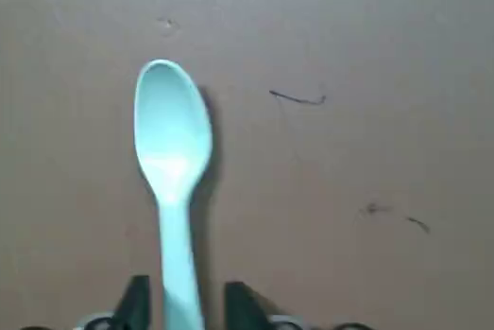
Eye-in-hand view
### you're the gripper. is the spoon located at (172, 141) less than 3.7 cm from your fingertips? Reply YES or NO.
NO.

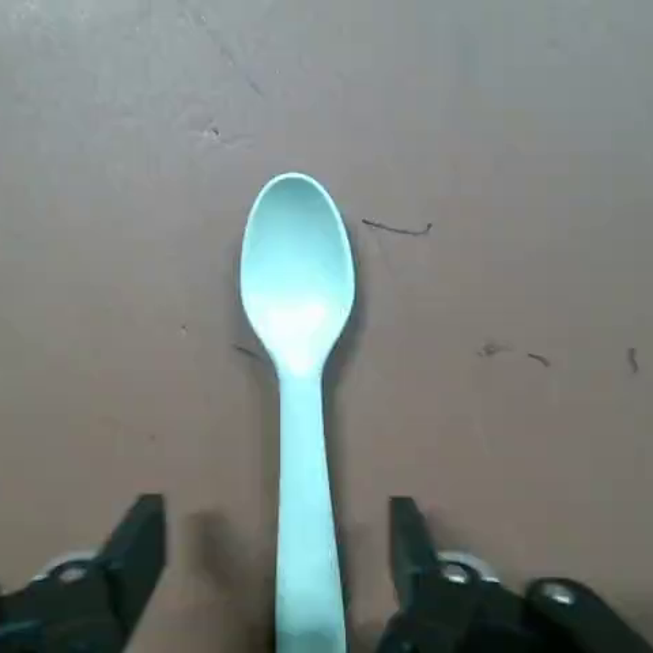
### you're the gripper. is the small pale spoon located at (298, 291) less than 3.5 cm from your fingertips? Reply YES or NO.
NO.

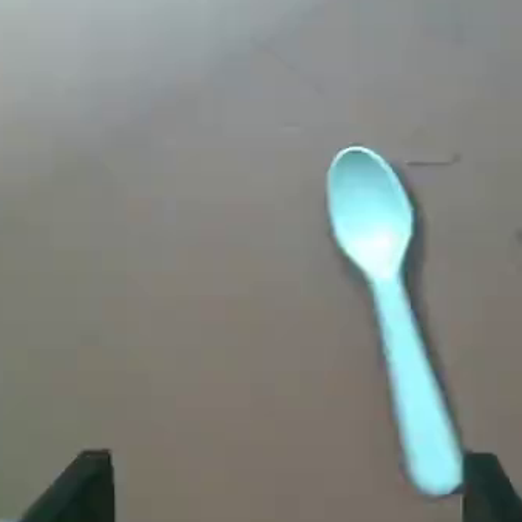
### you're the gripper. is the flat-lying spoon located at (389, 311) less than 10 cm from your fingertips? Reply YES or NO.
NO.

